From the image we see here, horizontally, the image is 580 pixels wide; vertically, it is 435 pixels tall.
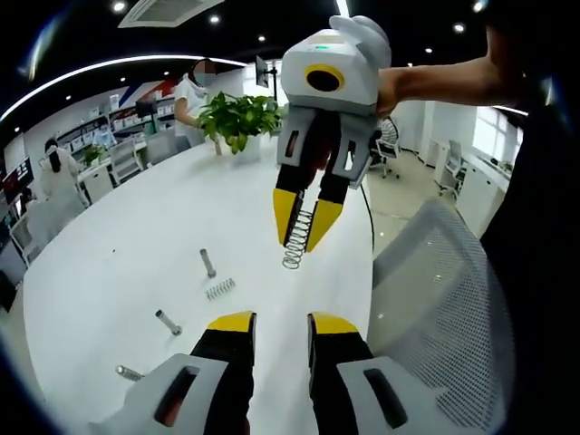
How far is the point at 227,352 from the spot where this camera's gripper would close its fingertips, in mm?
60

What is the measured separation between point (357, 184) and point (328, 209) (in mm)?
32

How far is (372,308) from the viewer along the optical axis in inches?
12.11

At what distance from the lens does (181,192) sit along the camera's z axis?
0.60 m

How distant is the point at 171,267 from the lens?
324 mm

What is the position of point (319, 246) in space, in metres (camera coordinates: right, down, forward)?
(0.067, 0.041, 0.373)

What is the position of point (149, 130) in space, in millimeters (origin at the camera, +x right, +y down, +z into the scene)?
(-2806, -1962, 2845)

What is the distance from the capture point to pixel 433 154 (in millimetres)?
3158

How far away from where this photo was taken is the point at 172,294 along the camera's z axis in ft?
0.90

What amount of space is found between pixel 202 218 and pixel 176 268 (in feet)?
0.56

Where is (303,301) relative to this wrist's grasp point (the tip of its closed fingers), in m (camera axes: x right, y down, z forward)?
(0.024, 0.056, 0.160)

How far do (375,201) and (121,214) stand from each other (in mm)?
2403

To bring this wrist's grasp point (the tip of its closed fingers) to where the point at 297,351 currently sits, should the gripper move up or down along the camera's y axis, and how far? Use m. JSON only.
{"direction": "down", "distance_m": 0.104}

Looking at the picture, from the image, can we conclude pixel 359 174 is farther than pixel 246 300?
No

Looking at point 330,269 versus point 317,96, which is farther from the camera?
point 330,269

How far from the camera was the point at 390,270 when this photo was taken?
1.008 ft

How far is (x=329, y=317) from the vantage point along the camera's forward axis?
0.10m

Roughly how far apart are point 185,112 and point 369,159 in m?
1.54

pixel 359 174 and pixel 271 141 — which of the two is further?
pixel 271 141

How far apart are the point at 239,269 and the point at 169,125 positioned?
6.16 m

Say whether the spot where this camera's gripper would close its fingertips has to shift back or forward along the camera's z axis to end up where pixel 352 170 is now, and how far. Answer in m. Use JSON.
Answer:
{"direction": "forward", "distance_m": 0.028}

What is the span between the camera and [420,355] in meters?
0.17

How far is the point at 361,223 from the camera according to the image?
0.43 metres

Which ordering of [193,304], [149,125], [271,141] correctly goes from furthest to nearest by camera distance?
[149,125], [271,141], [193,304]

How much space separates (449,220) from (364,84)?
0.22m

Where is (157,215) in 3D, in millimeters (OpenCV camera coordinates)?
(-386, -33, 484)

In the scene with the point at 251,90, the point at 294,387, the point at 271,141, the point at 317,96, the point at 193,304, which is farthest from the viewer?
the point at 251,90
